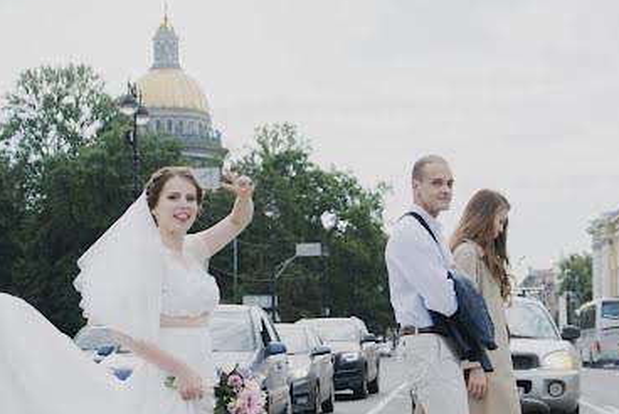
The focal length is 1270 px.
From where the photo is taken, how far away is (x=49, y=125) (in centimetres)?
7768

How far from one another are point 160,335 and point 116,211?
2553 inches

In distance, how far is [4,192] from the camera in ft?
234

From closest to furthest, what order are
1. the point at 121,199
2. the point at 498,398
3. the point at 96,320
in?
the point at 96,320, the point at 498,398, the point at 121,199

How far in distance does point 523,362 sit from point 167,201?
10.3m

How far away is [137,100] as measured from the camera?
3017 cm

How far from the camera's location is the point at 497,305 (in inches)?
286

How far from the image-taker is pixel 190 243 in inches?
215

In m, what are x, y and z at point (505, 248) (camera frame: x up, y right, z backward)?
(-0.24, 1.13, -7.47)

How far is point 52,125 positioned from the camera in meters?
77.6

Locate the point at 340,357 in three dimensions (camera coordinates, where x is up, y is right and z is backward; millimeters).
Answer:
(-2957, 609, -25018)

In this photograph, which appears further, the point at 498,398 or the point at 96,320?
the point at 498,398

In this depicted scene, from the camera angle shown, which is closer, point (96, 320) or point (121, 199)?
point (96, 320)

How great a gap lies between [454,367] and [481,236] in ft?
3.58

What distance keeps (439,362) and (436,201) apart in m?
0.89

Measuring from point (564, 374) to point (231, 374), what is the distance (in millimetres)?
10052

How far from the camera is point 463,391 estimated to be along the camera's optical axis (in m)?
6.52

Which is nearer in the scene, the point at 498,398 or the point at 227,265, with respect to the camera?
the point at 498,398

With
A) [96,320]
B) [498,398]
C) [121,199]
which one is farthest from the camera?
[121,199]

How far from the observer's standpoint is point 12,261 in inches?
2809

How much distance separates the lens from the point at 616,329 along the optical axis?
5733cm

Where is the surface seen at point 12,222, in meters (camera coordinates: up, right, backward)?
(-0.88, -16.88, -71.58)

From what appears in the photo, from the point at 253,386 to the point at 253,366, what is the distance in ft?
27.6
